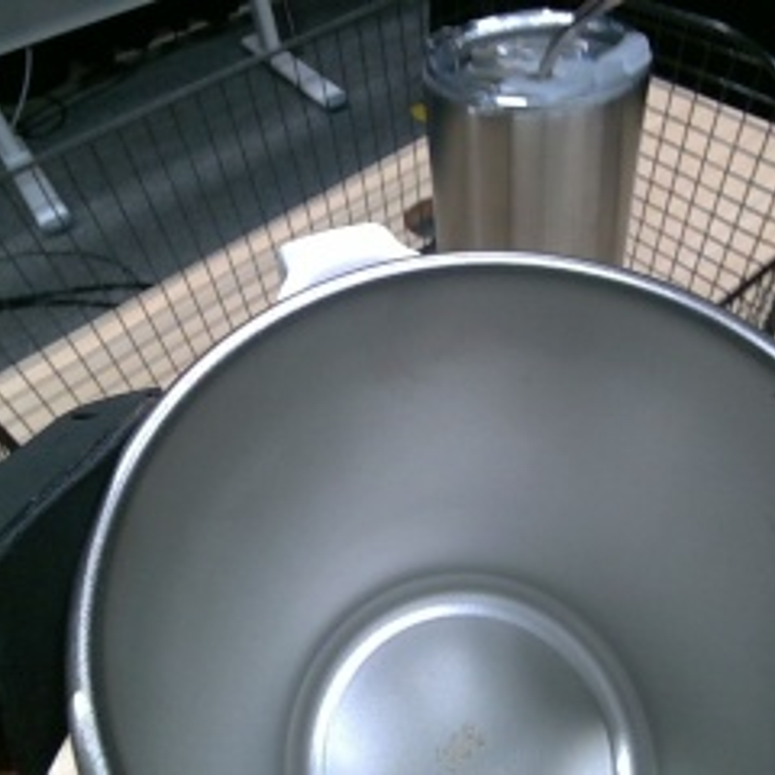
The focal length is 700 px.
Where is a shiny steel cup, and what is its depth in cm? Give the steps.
Pixel: (534, 137)
Edges: (430, 125), (636, 141)
Size in the image = √((636 − 430)² + (141 − 125)²) = 207 px
True size ≈ 7.9 cm
Distance from the camera = focal length × true size ÷ size in the image = 700 × 7.9 ÷ 207 = 26.7 cm
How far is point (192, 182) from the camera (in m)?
1.601
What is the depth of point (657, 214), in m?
0.473
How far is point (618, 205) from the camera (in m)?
0.282
